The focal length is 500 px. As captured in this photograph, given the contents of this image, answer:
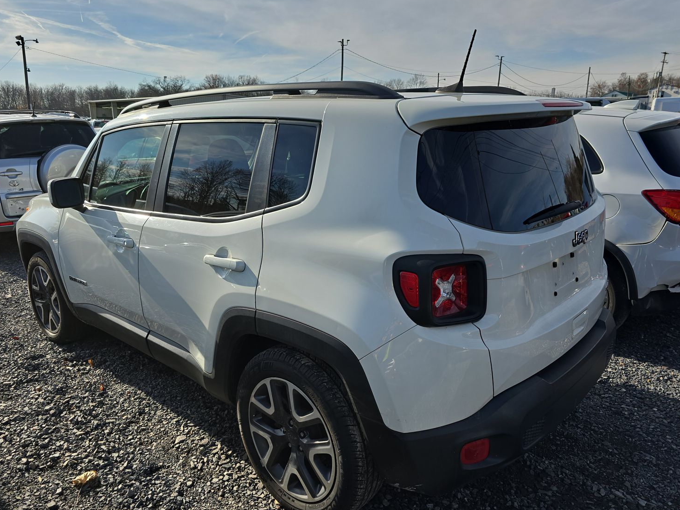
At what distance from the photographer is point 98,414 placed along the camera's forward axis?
10.4 feet

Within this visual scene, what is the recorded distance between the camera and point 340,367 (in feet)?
6.13

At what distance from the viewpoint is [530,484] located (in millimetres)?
2507

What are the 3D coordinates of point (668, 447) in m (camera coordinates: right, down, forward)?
(1.83, 1.07, 2.79)

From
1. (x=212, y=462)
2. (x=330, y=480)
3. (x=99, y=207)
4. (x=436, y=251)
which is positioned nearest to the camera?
(x=436, y=251)

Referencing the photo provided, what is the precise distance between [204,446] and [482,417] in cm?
174

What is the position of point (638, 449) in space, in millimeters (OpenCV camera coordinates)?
(1652, 1080, 2771)

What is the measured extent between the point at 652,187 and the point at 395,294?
285 cm

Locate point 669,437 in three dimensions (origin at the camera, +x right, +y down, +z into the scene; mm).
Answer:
(1895, 1051, 2881)

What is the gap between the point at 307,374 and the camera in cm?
199

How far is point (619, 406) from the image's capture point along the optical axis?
3175 millimetres

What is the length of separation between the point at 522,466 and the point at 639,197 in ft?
7.27

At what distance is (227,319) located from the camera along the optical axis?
2303 millimetres

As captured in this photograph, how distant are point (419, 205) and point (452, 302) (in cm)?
37

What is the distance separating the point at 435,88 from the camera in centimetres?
270

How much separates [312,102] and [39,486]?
2.38m

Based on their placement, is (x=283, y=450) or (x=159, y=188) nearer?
(x=283, y=450)

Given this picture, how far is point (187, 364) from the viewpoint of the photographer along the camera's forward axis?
2693mm

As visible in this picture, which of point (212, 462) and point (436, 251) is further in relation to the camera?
point (212, 462)

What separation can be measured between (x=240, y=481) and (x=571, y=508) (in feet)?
5.34

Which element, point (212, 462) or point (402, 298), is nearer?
point (402, 298)

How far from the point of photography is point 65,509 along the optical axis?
237 cm

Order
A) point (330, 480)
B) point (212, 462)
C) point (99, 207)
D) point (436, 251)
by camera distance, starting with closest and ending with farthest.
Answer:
point (436, 251) → point (330, 480) → point (212, 462) → point (99, 207)
